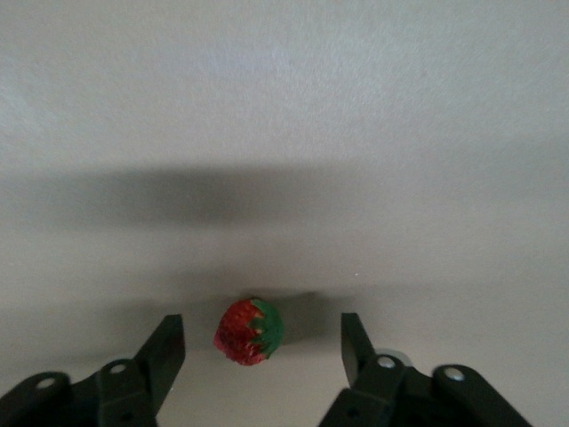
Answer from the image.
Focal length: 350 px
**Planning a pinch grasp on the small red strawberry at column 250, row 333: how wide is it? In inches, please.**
Approximately 1 inch.

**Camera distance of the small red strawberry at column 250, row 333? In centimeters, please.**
Approximately 16 centimeters.

